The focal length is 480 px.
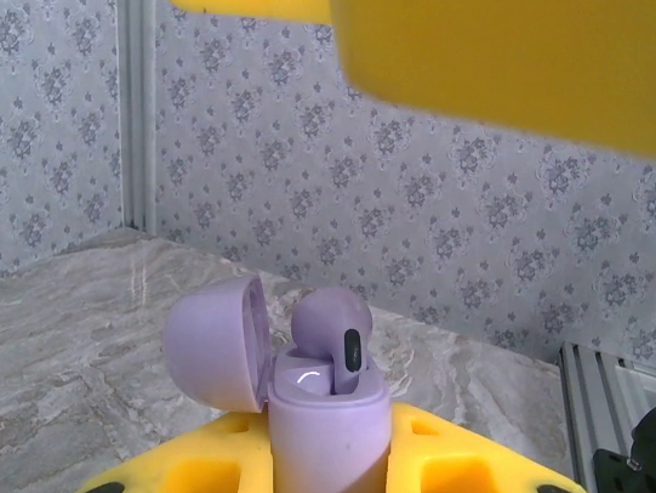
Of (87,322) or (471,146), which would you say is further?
(471,146)

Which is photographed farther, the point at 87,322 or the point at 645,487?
the point at 87,322

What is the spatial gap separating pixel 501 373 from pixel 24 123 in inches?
27.45

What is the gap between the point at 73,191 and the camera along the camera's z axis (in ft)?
2.386

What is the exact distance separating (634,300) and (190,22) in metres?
0.752

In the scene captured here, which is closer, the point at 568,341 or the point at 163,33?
the point at 568,341

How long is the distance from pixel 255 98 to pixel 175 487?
2.400 ft

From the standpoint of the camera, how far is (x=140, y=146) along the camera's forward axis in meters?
0.816

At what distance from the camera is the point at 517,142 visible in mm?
626

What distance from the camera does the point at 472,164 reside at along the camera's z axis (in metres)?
0.656

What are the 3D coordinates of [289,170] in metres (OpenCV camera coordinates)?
(-0.062, -0.121, 0.761)

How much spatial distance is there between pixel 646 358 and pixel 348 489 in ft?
2.395

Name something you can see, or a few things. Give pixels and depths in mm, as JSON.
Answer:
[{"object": "lavender case", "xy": [331, 451], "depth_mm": 67}]

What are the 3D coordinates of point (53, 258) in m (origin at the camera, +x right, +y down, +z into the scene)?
(-0.400, 0.017, 0.677)

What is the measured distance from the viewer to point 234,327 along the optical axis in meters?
0.070

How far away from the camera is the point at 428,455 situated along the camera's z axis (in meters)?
0.070

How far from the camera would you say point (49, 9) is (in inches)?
23.97

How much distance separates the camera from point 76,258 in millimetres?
688
